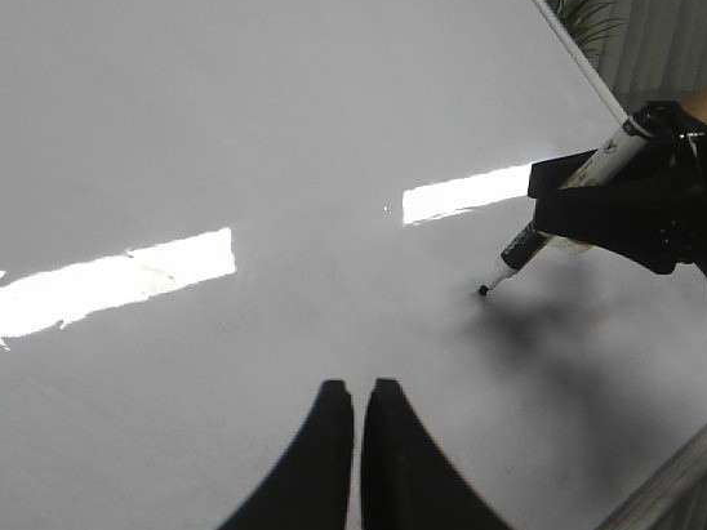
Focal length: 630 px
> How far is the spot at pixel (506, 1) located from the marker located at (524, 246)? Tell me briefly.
Approximately 0.314 meters.
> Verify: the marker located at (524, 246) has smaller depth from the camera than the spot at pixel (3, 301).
no
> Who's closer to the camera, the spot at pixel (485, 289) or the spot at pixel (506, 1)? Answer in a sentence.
The spot at pixel (485, 289) is the nearer one.
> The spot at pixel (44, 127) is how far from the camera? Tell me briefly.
0.285 meters or so.
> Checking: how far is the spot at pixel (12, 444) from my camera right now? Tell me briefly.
0.230 meters or so.
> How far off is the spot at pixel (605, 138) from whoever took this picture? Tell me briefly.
Roughly 0.545 meters.
